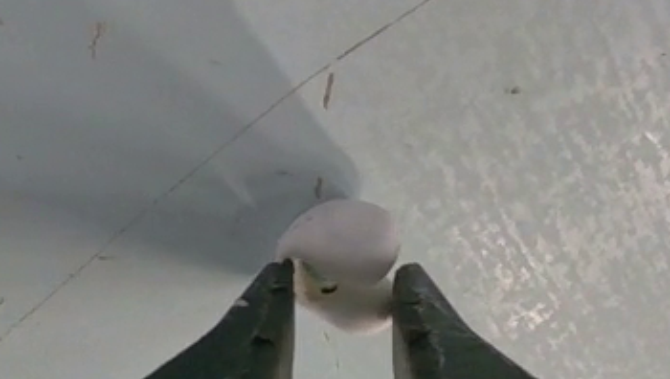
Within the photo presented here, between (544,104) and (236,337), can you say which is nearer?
(236,337)

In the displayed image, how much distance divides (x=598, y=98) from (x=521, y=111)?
1.6cm

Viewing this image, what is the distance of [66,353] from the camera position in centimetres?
15.2

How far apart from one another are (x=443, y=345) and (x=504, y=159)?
63 millimetres

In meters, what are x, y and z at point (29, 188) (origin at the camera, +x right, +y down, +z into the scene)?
(-0.048, 0.000, 0.131)

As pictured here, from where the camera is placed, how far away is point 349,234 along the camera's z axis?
0.151 metres

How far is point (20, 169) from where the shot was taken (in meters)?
0.128

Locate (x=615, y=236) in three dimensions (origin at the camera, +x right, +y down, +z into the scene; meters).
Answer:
(0.061, 0.010, 0.178)

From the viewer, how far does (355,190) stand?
150 millimetres

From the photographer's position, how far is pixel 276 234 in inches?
5.94

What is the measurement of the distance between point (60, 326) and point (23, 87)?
4.8 centimetres

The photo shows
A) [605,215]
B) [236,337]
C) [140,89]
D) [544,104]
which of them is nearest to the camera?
[236,337]

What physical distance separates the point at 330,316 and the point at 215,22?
0.209 ft

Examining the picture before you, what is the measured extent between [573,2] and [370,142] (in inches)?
1.68

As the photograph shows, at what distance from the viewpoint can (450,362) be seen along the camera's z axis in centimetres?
9.6

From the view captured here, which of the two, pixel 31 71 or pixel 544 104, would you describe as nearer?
pixel 31 71

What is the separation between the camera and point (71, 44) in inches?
4.72

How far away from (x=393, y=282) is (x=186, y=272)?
39 millimetres

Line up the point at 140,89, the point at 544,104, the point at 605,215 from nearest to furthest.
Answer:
the point at 140,89 < the point at 544,104 < the point at 605,215

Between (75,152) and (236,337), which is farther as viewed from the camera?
(75,152)

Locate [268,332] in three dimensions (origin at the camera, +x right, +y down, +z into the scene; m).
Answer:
(-0.009, 0.019, 0.111)

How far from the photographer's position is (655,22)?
0.487 ft

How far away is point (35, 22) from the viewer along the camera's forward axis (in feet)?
0.382
